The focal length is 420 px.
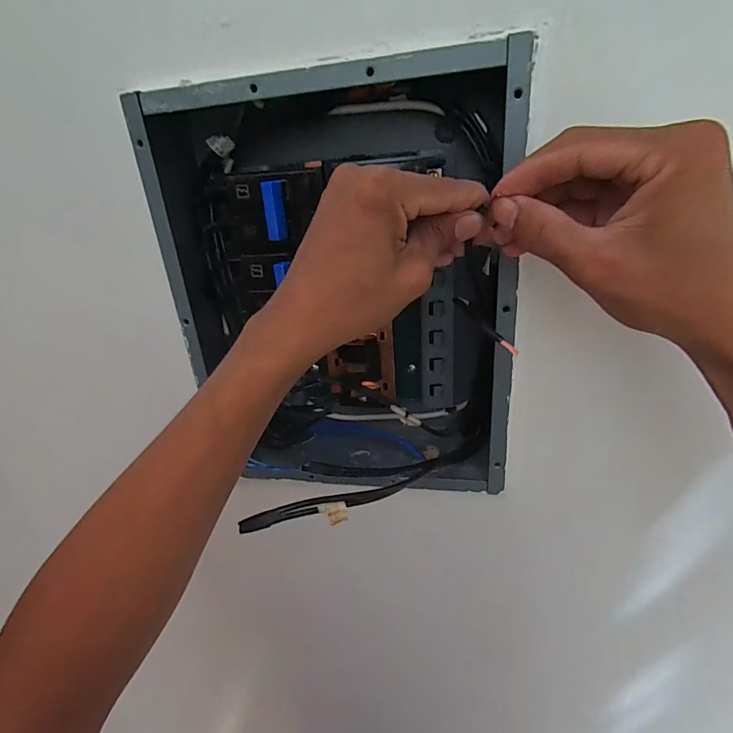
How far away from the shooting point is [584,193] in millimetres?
223

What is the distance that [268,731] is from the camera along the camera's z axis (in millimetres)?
1037

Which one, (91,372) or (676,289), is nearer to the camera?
(676,289)

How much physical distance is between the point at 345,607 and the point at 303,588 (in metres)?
0.14

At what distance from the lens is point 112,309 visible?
0.56m

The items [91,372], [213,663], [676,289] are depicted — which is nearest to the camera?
[676,289]

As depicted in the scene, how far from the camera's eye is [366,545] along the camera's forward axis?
3.936ft

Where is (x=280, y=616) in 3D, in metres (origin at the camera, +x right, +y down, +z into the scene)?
(-0.223, 0.648, 1.103)

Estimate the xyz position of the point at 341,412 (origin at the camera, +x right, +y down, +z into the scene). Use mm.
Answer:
(-24, 45, 408)

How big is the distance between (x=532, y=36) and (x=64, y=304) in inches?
21.65

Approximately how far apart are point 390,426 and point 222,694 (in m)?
0.99

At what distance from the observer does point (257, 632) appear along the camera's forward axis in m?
1.07

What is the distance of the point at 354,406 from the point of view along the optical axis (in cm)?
40.7

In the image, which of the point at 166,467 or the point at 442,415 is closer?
the point at 166,467

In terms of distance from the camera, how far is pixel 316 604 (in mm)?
1132

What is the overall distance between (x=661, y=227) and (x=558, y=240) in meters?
0.04

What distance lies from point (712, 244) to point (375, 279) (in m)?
0.14

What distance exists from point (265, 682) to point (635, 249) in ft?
4.12

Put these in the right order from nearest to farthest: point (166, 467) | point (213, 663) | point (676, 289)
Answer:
1. point (676, 289)
2. point (166, 467)
3. point (213, 663)

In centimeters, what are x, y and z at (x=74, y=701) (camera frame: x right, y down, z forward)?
(-13.7, 15.7, 19.9)

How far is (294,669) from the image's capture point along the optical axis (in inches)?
43.92

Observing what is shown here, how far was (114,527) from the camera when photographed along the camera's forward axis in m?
0.21

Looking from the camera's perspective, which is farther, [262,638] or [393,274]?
[262,638]
